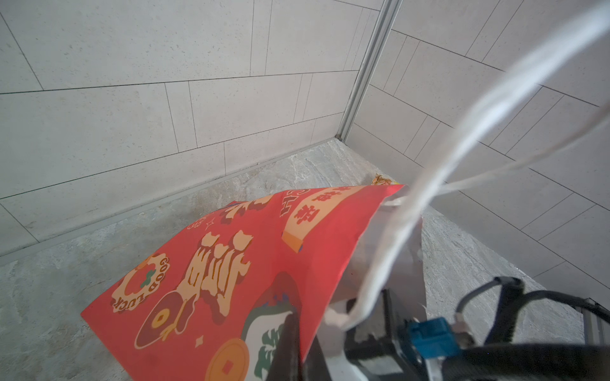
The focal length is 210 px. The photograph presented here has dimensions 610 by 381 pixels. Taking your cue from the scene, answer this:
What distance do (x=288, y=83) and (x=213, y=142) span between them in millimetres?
222

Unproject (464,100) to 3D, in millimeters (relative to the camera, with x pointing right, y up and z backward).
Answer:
(438, 240, -556)

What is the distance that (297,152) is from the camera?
615 millimetres

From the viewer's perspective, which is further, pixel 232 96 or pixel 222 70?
pixel 232 96

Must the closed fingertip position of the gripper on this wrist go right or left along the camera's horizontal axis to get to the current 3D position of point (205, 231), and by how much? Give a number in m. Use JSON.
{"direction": "left", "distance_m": 0.089}

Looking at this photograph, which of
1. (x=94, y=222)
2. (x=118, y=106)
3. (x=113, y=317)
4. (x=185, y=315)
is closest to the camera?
(x=185, y=315)

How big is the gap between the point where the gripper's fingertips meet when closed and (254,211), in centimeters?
9.9

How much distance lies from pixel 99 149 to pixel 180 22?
0.221 metres

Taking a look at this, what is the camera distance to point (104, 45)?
276 millimetres

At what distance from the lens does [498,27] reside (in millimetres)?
470

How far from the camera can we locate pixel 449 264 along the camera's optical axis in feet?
1.553

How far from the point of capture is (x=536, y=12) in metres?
0.427

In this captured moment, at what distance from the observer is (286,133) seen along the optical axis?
60.6 centimetres

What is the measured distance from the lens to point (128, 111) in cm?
33.4

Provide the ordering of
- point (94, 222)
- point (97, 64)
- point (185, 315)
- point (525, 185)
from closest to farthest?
point (185, 315), point (97, 64), point (94, 222), point (525, 185)

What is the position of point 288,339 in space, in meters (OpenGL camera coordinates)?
(-0.003, -0.048, -0.077)

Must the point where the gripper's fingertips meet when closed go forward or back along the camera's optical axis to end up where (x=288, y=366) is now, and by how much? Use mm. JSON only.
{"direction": "back", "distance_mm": 28}

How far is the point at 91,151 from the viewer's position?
0.331m

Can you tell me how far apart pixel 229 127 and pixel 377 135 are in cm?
52.4

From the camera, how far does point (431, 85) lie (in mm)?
595

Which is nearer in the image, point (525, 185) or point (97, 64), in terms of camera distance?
point (97, 64)

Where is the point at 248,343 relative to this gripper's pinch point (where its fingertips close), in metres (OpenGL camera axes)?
(-0.025, -0.019, -0.013)

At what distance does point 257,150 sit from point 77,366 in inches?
18.28

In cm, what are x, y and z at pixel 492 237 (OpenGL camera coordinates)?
(56.5, -10.6, -61.3)

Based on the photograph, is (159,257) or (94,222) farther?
(94,222)

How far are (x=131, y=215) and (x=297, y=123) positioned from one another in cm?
44.4

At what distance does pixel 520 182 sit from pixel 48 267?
95.1 centimetres
